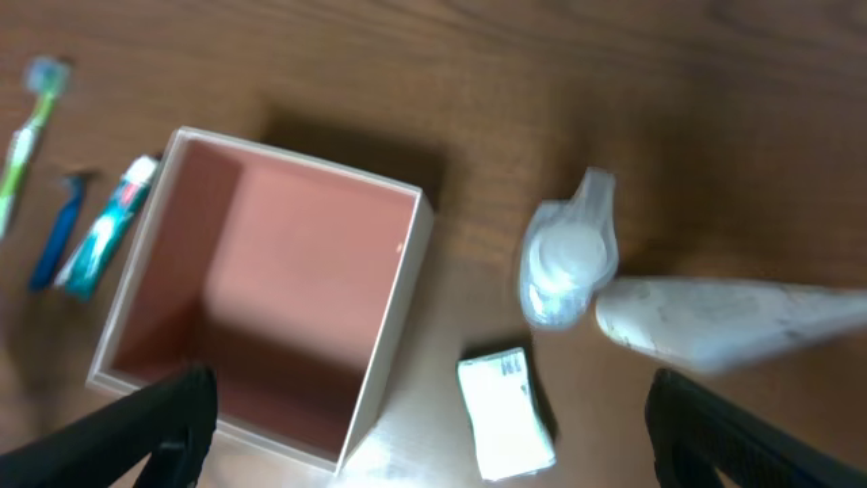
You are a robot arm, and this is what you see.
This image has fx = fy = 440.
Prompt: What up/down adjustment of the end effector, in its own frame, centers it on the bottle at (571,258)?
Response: Down: 2 cm

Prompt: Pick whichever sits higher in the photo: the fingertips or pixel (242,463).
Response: The fingertips

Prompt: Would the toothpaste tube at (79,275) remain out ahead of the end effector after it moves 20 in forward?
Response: No

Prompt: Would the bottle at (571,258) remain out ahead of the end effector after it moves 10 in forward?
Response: No

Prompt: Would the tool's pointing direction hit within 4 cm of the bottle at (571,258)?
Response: No

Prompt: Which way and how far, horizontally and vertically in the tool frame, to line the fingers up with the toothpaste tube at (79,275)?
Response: Left: 33 cm / down: 12 cm

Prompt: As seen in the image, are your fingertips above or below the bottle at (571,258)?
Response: Below

